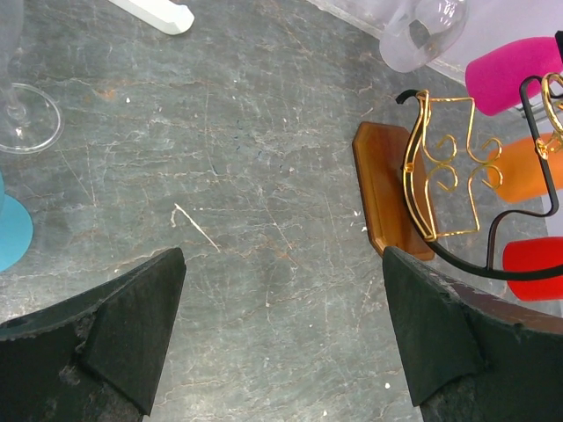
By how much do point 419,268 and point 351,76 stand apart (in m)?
0.486

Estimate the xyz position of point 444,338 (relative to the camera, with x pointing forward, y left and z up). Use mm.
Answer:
(88, -41, -33)

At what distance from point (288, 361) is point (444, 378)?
1.037 feet

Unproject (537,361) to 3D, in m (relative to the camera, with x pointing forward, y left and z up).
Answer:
(0.055, -0.040, -0.024)

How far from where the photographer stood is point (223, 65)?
0.429 meters

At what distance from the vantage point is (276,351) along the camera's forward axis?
14.69 inches

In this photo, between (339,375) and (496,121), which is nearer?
(339,375)

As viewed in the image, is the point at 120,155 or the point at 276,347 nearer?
the point at 120,155

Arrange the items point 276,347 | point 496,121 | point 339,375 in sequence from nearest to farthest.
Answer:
point 276,347 < point 339,375 < point 496,121

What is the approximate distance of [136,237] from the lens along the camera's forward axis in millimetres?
334

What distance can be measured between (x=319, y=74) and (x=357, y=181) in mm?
169

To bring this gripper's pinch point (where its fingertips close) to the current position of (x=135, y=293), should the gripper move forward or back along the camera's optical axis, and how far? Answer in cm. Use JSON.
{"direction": "back", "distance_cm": 4.5}

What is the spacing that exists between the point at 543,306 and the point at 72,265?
2.514 ft

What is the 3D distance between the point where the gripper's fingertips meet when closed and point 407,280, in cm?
5.5

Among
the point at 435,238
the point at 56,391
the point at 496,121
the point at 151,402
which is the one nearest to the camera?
the point at 56,391

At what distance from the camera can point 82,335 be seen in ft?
0.255

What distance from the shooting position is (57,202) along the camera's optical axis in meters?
0.309

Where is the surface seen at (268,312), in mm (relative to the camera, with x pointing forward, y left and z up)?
(380, 20, -113)

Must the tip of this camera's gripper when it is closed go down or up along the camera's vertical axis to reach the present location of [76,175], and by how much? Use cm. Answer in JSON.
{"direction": "up", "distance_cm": 5.2}

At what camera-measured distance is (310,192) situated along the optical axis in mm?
447

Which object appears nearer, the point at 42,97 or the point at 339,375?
the point at 42,97

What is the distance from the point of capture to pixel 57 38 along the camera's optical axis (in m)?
0.343

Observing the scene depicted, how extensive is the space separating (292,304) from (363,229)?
0.151 m

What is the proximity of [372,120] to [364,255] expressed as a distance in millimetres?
217

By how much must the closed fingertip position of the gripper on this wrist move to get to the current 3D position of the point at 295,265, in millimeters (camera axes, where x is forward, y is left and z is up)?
(260, -12, -47)

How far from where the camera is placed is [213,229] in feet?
1.222

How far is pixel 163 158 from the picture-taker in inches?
14.38
